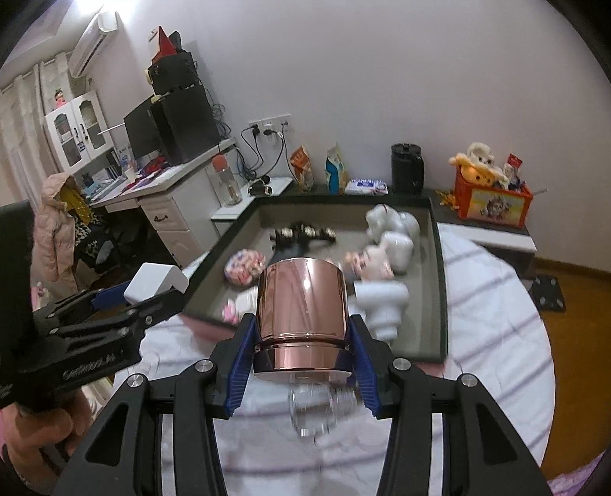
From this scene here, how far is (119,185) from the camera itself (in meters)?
1.367

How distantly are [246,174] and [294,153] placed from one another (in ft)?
1.235

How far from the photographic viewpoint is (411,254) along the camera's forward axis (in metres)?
0.265

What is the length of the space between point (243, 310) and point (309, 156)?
1.050m

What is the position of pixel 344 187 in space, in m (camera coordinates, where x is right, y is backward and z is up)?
(0.180, -1.080, 0.284)

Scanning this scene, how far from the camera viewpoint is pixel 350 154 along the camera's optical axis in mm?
1061

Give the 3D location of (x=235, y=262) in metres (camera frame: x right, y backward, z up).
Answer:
(-0.096, -0.318, -0.019)

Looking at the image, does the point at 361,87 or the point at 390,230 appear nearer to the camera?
the point at 390,230

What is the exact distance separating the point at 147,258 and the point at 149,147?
2.723ft

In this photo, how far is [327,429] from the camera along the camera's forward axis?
0.526 feet

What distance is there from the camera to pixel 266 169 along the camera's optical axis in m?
1.272

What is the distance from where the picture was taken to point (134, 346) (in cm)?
9.2

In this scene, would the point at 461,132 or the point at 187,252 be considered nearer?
the point at 461,132

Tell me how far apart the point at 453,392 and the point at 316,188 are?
1.175m

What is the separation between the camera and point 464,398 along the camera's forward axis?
5.1cm

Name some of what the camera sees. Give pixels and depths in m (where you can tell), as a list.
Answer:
- clear glass bottle (316, 413)
- tray (441, 290): 0.193 m

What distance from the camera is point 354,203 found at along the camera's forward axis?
34.1 cm

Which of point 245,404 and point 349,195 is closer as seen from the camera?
point 245,404
